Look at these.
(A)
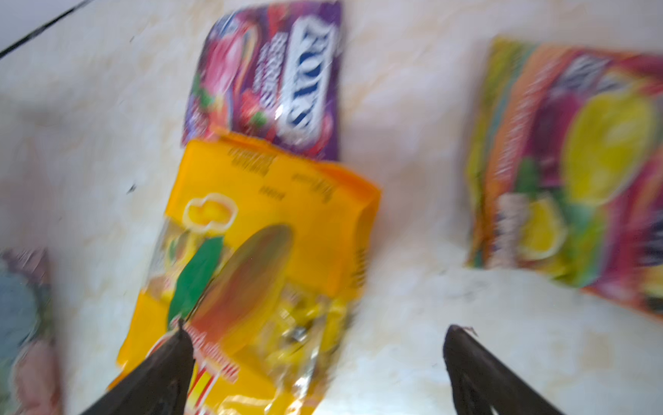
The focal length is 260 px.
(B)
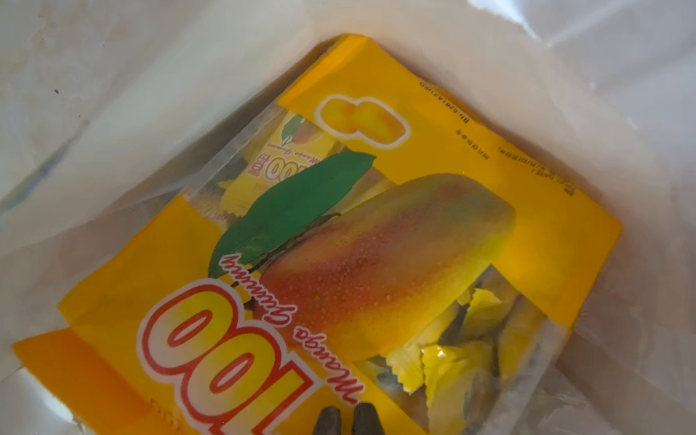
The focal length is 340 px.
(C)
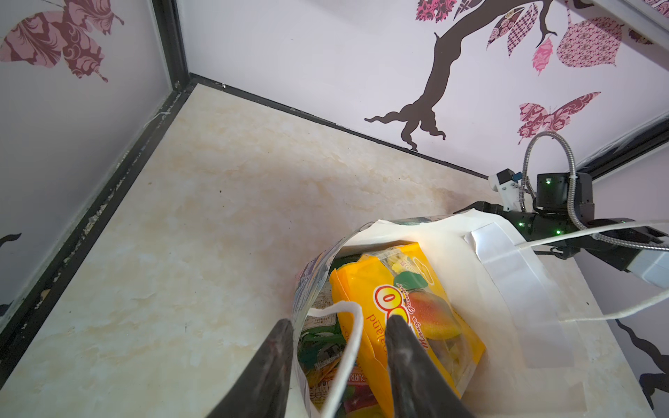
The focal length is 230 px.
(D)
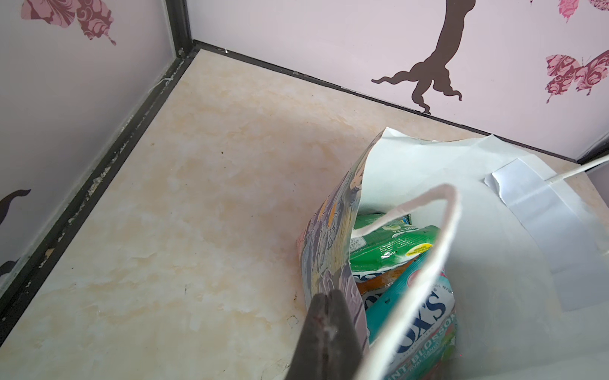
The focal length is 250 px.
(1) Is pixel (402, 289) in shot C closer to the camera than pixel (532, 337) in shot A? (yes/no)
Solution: No
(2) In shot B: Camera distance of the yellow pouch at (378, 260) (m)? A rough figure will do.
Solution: 0.11 m
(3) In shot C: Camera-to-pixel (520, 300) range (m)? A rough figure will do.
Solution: 0.23 m
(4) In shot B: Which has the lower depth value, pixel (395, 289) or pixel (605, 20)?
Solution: Pixel (605, 20)
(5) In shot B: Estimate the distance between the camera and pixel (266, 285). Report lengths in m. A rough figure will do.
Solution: 0.10 m
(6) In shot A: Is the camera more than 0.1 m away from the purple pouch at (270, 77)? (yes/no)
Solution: Yes
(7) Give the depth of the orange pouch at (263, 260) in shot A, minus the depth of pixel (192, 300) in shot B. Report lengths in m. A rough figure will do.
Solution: 0.05 m
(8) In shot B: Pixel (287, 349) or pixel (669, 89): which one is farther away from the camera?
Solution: Pixel (287, 349)
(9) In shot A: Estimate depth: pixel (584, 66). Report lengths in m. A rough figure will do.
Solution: 0.14 m
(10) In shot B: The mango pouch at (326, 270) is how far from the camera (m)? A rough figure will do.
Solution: 0.11 m
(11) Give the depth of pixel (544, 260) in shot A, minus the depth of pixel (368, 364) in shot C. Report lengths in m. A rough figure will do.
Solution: -0.05 m
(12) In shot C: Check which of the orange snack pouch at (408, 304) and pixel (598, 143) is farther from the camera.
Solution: Pixel (598, 143)
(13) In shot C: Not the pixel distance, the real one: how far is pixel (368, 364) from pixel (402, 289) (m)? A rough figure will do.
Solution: 0.07 m
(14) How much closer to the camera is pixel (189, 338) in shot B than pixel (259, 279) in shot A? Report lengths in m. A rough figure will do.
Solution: 0.05 m
